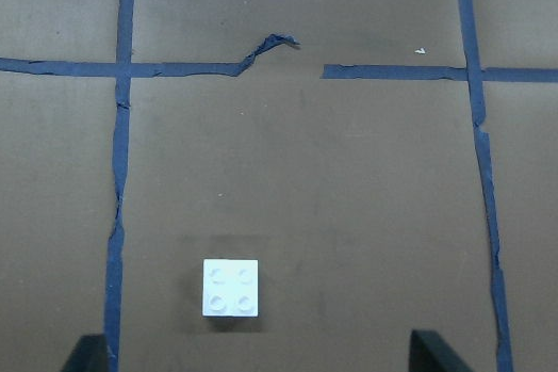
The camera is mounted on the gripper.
depth from camera for the block 28.5 cm
Where does the block sit laterally compared with the fingertips? 0.6 cm left
